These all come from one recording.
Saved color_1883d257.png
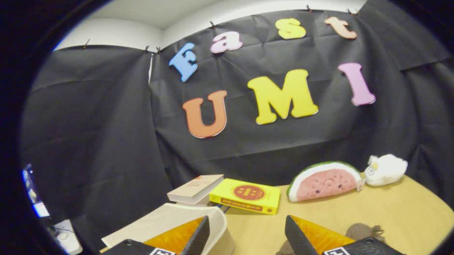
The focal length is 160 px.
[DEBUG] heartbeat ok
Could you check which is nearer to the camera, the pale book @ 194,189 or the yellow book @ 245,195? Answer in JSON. {"value": "yellow book"}
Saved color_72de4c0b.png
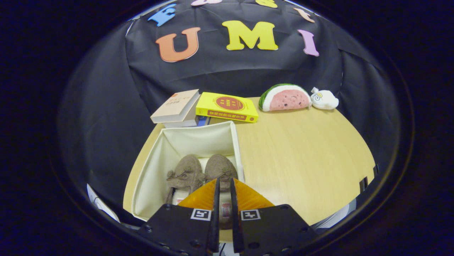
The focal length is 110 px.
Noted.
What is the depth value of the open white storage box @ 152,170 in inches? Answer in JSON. {"value_in": 8.2}
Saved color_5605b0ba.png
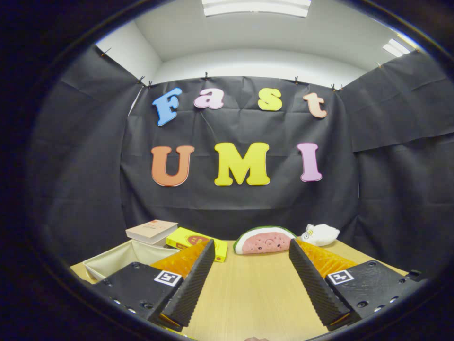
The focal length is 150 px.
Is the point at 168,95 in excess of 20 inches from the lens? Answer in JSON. {"value": true}
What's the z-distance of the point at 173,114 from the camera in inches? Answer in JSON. {"value_in": 42.6}
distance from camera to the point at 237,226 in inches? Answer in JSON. {"value_in": 36.0}
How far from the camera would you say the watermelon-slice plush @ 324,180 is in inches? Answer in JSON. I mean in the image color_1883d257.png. {"value_in": 17.2}
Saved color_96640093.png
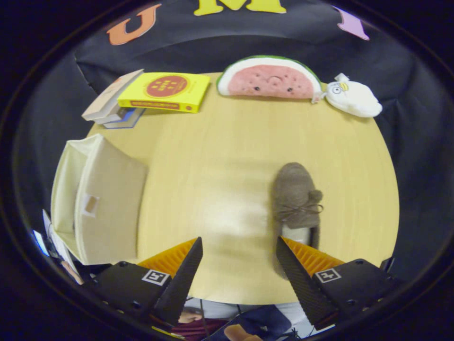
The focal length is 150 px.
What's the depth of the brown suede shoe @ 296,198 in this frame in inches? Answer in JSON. {"value_in": 8.3}
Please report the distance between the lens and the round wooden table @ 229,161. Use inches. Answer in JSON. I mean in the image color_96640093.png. {"value_in": 13.1}
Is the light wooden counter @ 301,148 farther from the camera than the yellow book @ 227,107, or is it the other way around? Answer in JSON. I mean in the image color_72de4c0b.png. {"value": "yellow book"}
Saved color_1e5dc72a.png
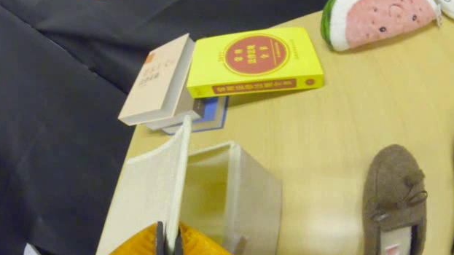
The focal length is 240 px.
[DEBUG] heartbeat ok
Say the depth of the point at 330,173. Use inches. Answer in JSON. {"value_in": 13.4}
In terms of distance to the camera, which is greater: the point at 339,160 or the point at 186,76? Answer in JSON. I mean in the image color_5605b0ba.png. {"value": "point at 186,76"}
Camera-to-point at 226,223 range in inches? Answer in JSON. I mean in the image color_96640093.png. {"value_in": 10.9}
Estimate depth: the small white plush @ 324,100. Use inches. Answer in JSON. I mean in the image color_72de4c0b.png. {"value_in": 18.7}
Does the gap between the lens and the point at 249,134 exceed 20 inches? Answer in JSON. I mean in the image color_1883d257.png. {"value": true}
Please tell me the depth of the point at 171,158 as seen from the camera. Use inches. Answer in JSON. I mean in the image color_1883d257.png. {"value_in": 43.5}
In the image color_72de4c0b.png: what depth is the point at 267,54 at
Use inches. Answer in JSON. {"value_in": 23.0}
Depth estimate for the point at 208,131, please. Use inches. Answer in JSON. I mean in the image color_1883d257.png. {"value_in": 39.2}
